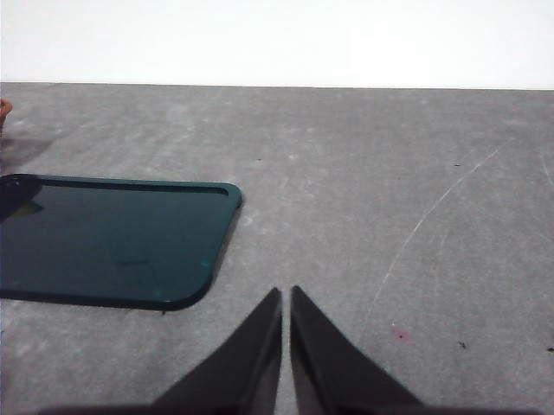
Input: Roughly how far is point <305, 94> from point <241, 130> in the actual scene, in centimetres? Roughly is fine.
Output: 18 centimeters
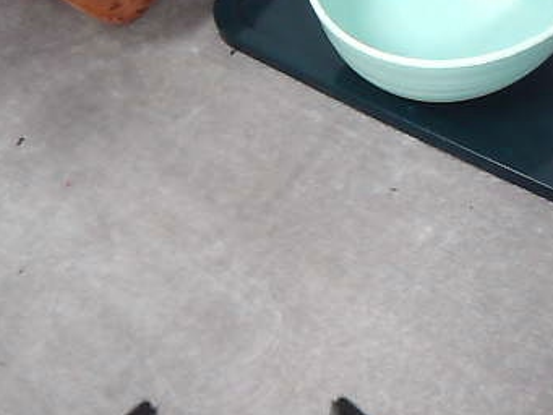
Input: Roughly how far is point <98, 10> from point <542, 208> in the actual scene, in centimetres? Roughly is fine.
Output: 25 centimeters
